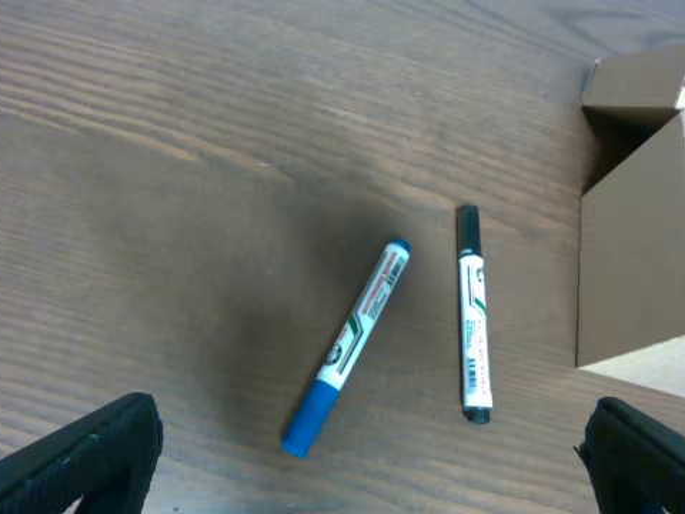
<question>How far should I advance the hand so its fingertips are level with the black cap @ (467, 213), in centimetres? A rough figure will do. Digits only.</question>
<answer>23</answer>
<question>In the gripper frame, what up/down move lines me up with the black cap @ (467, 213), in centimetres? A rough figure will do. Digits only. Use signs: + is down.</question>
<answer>4</answer>
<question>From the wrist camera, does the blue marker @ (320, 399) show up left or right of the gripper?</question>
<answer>left</answer>
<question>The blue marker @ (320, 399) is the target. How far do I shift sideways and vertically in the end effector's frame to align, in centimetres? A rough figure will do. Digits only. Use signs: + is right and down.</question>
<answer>-3, 10</answer>
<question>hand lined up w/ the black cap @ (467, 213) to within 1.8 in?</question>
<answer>No.</answer>
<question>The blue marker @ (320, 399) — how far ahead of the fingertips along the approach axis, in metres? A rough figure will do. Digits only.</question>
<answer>0.12</answer>
